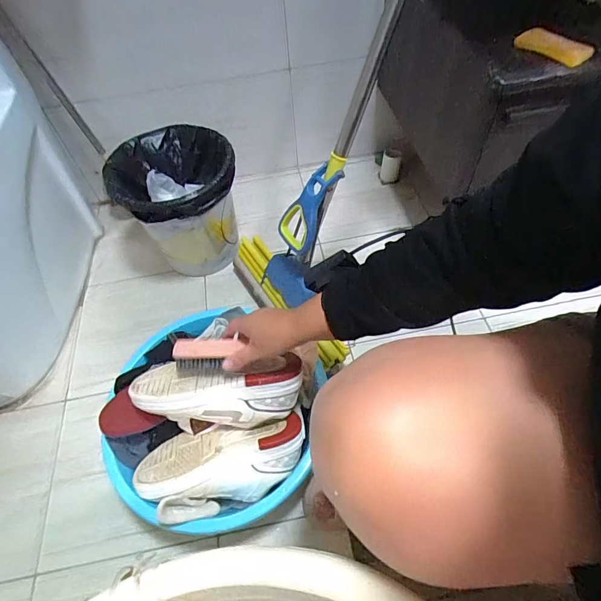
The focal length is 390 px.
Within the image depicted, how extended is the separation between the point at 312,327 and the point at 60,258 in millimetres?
691

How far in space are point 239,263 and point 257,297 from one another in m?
0.10

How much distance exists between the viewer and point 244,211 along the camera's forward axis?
1.08 meters

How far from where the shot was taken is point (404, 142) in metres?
1.03

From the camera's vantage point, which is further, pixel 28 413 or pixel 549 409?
pixel 28 413

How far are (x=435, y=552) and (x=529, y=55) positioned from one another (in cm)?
65.9

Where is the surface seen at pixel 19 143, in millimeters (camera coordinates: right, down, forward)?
(-552, -308, 767)

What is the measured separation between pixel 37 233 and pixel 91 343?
0.856 feet

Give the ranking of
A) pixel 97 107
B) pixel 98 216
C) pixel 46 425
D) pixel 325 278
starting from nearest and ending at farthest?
pixel 325 278
pixel 46 425
pixel 97 107
pixel 98 216

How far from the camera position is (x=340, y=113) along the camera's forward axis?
1.11 meters

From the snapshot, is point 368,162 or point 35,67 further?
point 368,162

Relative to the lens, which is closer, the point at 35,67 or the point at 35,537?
the point at 35,537

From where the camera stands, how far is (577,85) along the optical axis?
0.56 metres

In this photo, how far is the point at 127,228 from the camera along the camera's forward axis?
1046mm

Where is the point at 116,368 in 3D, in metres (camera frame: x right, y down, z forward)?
(-0.397, 0.147, 0.844)

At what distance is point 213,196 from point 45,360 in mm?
513

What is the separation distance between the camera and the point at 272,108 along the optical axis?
3.544 ft

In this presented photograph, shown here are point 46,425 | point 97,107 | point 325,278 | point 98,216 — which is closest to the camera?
point 325,278

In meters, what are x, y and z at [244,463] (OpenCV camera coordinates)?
(-0.083, 0.241, 0.578)

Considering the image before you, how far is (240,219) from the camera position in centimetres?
105.0

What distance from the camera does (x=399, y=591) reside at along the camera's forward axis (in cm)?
30.2

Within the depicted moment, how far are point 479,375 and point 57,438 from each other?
31.34 inches

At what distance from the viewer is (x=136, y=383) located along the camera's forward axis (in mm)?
589
